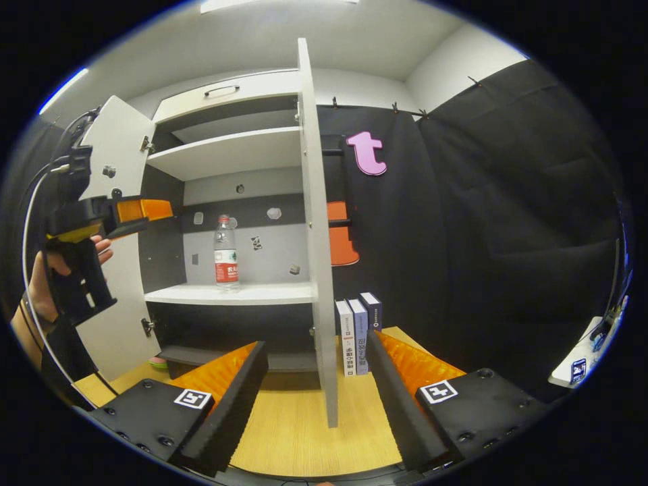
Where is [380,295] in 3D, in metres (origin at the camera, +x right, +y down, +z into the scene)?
(0.277, 0.286, 0.996)

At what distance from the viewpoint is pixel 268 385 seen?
550 millimetres

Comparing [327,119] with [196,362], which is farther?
[327,119]

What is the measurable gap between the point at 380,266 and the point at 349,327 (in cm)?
45.1

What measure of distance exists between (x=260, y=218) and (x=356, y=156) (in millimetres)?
617

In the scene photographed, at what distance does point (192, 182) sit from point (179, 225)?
21.1 cm

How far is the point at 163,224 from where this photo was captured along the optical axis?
23.26 inches

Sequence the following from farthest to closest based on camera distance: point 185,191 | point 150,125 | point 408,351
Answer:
point 185,191 > point 150,125 > point 408,351

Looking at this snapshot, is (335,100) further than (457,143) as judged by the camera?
Yes

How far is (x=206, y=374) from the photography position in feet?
0.273

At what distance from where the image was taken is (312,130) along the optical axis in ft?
0.723

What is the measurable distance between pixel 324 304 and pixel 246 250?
2.045 ft

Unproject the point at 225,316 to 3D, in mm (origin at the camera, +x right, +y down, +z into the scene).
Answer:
(-414, 351, 795)

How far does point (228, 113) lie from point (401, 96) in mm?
1454

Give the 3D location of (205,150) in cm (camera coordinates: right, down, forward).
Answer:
(-33.7, -31.0, 50.3)

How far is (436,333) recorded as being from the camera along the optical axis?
983mm

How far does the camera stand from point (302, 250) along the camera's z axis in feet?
2.562

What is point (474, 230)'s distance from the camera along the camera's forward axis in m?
0.854

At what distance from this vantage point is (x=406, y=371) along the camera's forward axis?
8.8cm

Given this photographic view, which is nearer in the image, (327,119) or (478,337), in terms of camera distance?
(478,337)

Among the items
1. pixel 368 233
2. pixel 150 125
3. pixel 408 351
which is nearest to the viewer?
pixel 408 351

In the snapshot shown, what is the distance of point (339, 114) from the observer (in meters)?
1.043

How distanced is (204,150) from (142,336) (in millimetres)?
643
